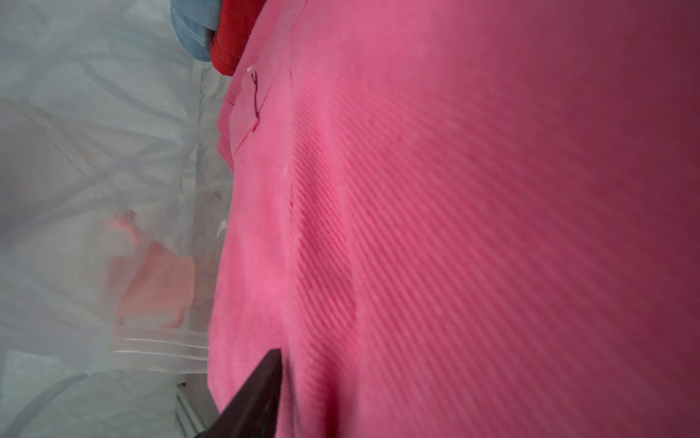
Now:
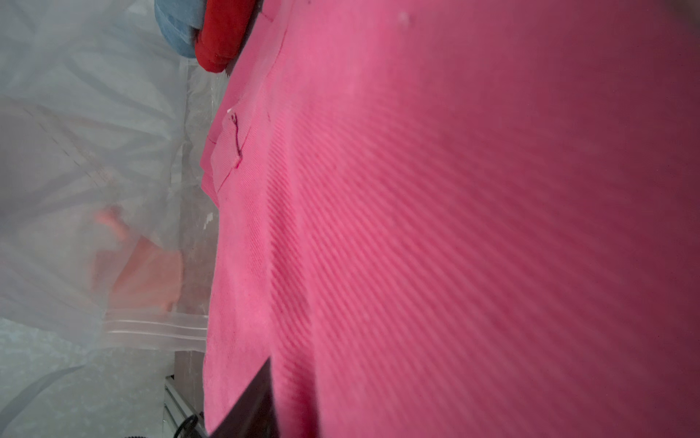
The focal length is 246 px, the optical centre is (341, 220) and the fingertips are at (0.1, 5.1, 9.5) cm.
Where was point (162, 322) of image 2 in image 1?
[171, 341]
